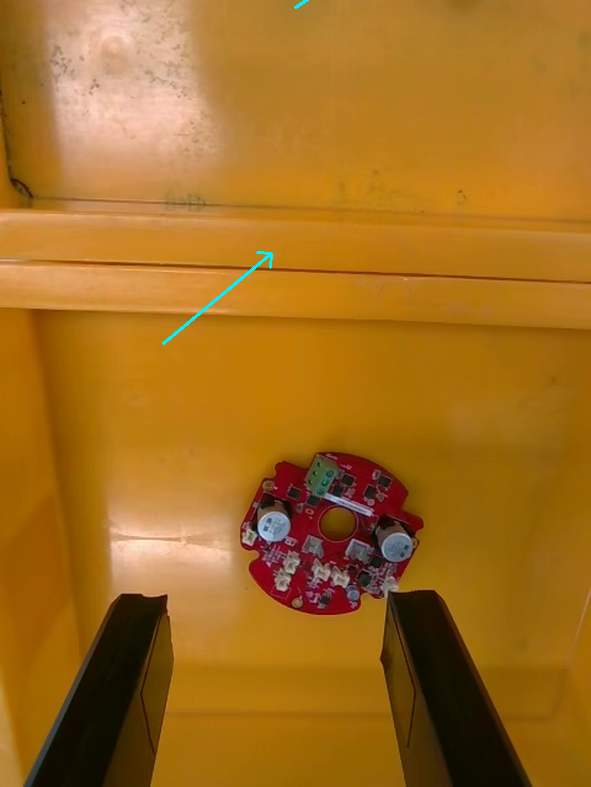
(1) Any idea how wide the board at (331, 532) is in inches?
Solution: 3.6 inches
